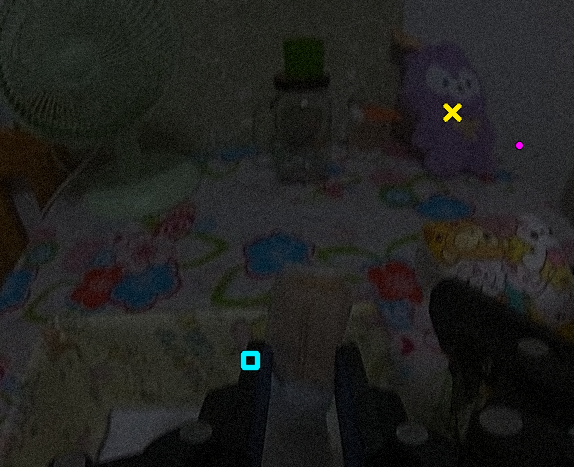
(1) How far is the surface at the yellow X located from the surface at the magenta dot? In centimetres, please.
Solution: roughly 29.4 centimeters
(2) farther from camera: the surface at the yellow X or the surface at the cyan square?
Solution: the surface at the yellow X
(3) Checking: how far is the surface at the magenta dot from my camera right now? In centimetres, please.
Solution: roughly 72.6 centimeters
